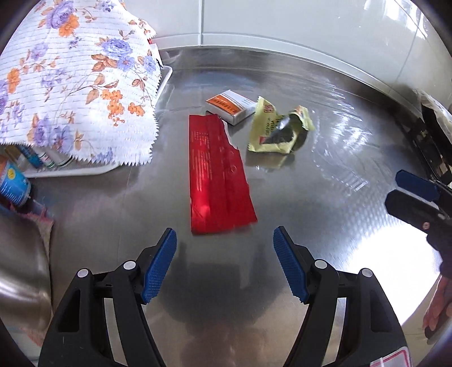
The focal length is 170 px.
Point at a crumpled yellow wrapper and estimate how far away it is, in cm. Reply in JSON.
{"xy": [278, 127], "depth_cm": 16.4}
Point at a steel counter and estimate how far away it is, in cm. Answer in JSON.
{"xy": [339, 198], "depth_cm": 16.7}
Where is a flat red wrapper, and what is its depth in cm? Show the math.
Location: (219, 175)
Endpoints: (189, 175), (244, 169)
Span in pixels = √((244 − 189)² + (175 − 169)²) = 55 px
Actual span ≈ 5.1 cm
Depth = focal length × actual span / span in pixels = 170 × 5.1 / 55 = 15.8 cm
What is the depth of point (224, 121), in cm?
19.8
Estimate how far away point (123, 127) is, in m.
0.150
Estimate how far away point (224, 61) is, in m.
0.299
